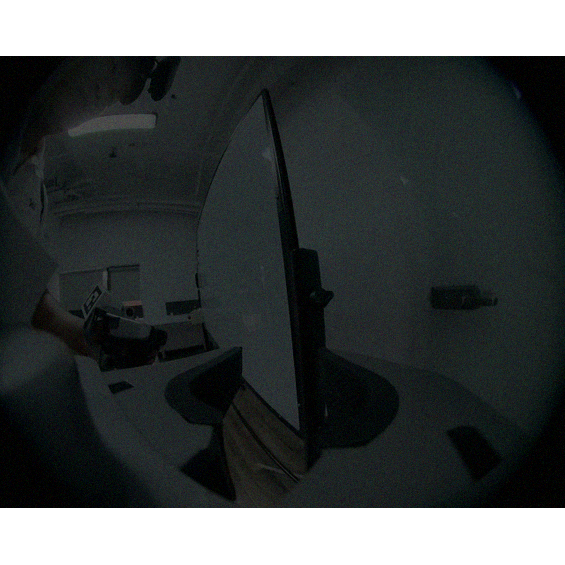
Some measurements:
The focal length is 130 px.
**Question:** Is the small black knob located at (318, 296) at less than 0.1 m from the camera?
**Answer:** nope

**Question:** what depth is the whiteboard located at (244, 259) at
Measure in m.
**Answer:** 0.30 m

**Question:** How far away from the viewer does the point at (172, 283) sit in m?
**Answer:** 2.18 m

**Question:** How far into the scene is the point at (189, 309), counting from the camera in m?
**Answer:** 2.28 m

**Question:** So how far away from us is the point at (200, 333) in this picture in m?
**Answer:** 2.46 m

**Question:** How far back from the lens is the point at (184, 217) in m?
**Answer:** 2.37 m

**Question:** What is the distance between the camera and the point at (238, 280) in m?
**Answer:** 0.33 m

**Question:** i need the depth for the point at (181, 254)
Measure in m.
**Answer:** 2.33 m

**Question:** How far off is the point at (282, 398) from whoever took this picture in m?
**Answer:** 0.22 m

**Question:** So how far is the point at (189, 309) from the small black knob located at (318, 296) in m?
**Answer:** 2.87 m

